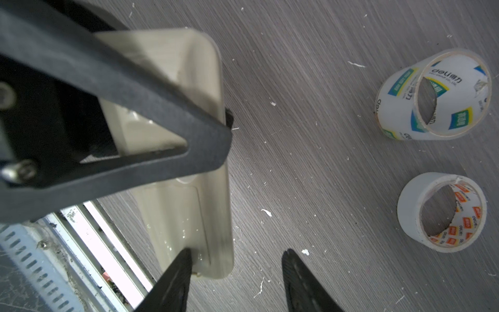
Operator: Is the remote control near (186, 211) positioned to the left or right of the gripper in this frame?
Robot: Left, no doubt.
